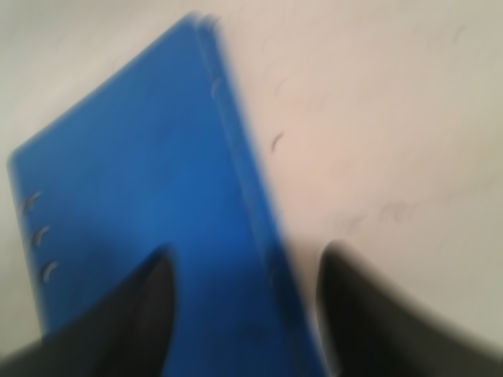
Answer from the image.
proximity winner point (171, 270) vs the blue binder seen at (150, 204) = point (171, 270)
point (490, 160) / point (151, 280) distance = 8.9 cm
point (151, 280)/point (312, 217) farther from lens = point (312, 217)
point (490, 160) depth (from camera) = 9.8 cm
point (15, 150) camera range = 25.5 cm
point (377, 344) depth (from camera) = 7.7 cm
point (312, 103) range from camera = 12.7 cm
